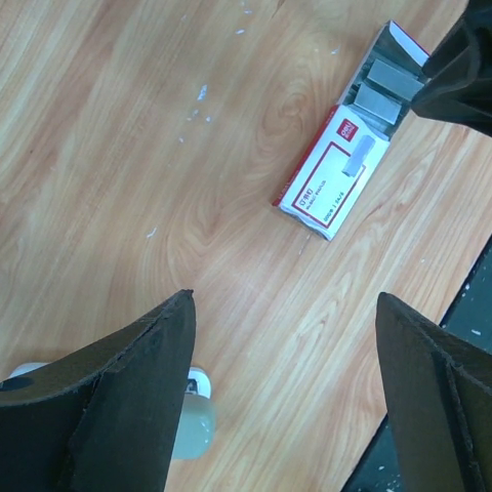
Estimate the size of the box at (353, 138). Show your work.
Actual span ≈ 12.2 cm
Endpoints: (302, 223), (413, 40)
Apparent span = √((413 - 302)² + (223 - 40)²) = 214 px
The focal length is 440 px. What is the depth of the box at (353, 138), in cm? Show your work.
Distance = focal length × actual span / apparent span = 440 × 12.2 / 214 = 25.1 cm
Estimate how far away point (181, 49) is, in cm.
22.7
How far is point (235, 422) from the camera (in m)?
0.277
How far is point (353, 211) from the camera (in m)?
0.273
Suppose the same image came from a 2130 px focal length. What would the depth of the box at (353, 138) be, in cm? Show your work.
Distance = focal length × actual span / apparent span = 2130 × 12.2 / 214 = 121.4 cm
